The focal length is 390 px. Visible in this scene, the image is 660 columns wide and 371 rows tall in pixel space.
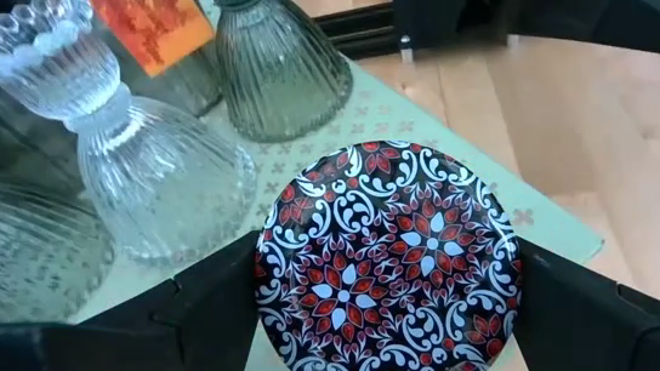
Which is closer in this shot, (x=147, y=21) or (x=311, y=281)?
(x=311, y=281)

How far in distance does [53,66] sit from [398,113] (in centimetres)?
12.9

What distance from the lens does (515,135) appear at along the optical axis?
12.60 inches

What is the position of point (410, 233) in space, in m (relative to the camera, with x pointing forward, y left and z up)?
(0.088, -0.018, -0.011)

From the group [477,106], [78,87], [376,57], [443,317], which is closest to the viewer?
[443,317]

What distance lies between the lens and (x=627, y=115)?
30.2 cm

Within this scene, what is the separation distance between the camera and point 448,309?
8.6 cm

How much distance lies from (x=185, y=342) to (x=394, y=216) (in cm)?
4.9

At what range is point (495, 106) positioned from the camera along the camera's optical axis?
0.344m

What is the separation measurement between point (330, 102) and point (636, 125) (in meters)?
0.260

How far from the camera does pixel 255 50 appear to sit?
173 mm

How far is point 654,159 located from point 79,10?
0.350 meters

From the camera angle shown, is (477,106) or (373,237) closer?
(373,237)

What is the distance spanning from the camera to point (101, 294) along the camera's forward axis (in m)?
0.164

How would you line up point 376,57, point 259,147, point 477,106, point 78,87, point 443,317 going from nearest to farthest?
point 443,317 → point 78,87 → point 259,147 → point 477,106 → point 376,57

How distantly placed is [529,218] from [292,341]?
9.2 centimetres

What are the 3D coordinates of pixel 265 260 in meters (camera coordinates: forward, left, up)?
(0.091, 0.015, -0.017)

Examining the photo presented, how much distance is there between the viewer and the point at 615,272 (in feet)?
0.782

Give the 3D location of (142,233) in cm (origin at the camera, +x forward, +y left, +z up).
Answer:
(16.2, 7.6, -1.9)

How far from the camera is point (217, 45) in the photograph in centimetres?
17.8

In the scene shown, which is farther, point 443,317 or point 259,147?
point 259,147

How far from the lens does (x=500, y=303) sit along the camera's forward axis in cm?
8.6

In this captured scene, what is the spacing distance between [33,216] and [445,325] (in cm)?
17.4
